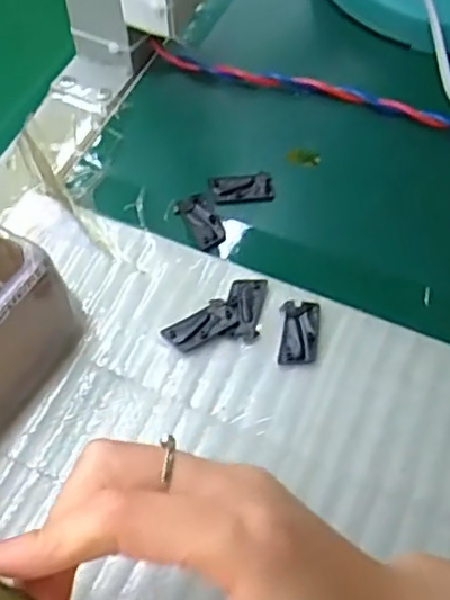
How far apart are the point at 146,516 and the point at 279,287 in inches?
7.21

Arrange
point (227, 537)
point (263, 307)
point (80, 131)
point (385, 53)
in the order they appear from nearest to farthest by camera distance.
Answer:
1. point (227, 537)
2. point (263, 307)
3. point (80, 131)
4. point (385, 53)

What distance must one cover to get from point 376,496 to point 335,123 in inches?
8.76

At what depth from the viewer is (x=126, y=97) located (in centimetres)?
41.4

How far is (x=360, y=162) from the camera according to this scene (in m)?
0.409

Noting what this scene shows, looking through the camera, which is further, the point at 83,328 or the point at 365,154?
the point at 365,154

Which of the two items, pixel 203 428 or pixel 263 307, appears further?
pixel 263 307

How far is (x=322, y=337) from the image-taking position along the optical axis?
12.73 inches

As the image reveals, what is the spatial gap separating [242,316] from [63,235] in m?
0.104

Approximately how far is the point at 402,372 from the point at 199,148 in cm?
18.3

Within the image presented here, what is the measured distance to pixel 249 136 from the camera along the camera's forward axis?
1.371ft

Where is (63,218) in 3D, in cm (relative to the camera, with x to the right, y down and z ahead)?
(-8.4, -4.2, 36.1)

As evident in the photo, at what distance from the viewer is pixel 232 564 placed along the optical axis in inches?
6.70

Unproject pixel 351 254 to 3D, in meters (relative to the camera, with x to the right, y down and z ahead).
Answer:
(0.073, -0.026, 0.409)

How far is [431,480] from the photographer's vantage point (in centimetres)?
28.7

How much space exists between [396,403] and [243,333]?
0.248 ft

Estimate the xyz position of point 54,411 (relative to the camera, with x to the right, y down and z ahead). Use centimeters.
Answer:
(-7.6, 4.9, 30.2)

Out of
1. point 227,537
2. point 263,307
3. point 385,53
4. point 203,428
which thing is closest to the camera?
point 227,537

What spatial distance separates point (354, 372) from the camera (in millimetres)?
313

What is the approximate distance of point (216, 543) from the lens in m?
0.171

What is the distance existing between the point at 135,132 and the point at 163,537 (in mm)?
282

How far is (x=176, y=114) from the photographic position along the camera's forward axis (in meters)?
0.416

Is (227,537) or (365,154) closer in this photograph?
(227,537)
